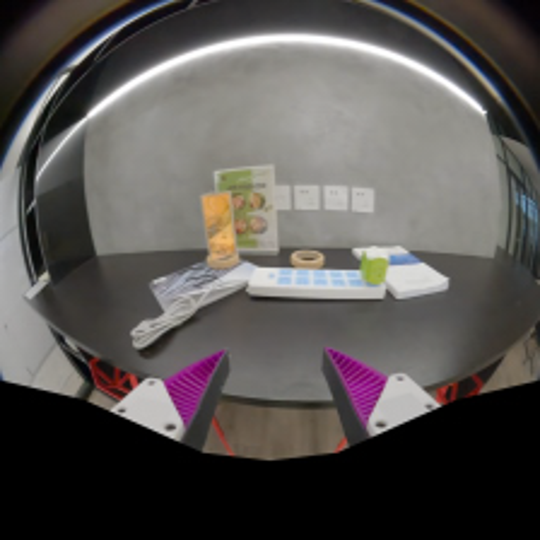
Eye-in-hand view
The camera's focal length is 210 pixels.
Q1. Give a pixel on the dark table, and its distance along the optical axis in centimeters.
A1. x=266, y=338, 37.1 cm

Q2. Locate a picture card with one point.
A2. x=239, y=189

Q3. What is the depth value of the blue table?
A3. This image doesn't seem to have a blue table in it.

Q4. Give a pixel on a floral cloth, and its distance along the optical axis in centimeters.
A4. No floral cloth in view, so I can't say.

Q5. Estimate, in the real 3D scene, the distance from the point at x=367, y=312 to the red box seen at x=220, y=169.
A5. I can't answer that: there isn't a red box in the photo.

